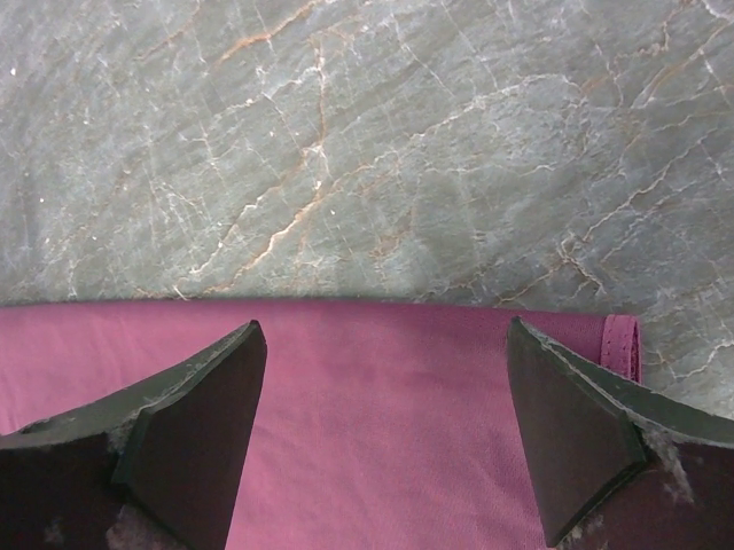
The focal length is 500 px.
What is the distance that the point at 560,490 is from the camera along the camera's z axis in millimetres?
102

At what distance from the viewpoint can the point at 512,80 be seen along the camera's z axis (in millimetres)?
174

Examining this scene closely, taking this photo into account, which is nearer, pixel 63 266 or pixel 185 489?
pixel 185 489

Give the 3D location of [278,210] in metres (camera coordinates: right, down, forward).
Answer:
(-0.040, -0.029, 0.227)

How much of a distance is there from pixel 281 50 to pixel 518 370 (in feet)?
0.584

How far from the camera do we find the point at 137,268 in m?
0.278

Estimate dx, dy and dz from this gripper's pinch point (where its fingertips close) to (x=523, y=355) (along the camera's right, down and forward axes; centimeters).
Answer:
(3.6, 0.4, -2.0)

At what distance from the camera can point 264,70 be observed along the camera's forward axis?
0.763 feet

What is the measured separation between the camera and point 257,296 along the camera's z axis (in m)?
0.234

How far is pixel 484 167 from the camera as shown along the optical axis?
0.586 ft

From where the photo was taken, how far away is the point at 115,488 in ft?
0.231

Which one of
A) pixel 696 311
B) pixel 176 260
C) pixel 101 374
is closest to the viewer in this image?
pixel 696 311

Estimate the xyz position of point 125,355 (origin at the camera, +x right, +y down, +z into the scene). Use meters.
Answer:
(-0.133, 0.045, 0.280)

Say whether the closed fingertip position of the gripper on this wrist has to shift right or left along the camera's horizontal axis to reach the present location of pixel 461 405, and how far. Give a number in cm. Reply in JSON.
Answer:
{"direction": "right", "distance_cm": 3.0}

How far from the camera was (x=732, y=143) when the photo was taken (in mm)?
140

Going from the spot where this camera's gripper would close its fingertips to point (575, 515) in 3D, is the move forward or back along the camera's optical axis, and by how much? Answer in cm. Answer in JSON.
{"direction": "back", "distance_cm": 5.6}

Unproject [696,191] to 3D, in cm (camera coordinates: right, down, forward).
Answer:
(10.0, -2.5, 14.5)

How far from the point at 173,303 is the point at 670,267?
22.5cm

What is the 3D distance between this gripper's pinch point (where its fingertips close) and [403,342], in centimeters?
4.7

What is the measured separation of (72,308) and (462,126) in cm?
25.6

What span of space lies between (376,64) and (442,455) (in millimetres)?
157

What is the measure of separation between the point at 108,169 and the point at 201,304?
0.109 metres

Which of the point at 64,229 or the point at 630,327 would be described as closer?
the point at 630,327

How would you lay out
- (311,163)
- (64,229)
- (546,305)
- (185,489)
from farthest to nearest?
1. (64,229)
2. (311,163)
3. (546,305)
4. (185,489)

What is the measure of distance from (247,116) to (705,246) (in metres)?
0.196

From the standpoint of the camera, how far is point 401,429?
7.66 inches

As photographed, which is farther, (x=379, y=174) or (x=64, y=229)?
(x=64, y=229)
